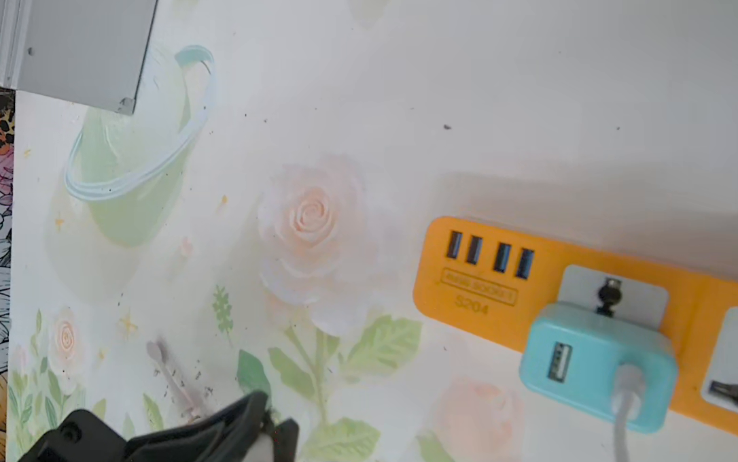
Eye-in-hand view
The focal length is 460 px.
Input: Identify the one closer to the camera: the spot at 306,62 or the spot at 177,371.
Output: The spot at 306,62
Input: Can you tell if the spot at 99,252 is more than 10 inches away from the camera? True or false?
Output: True
Input: please estimate depth for the spot at 650,173
Round it.
Output: ~9 inches
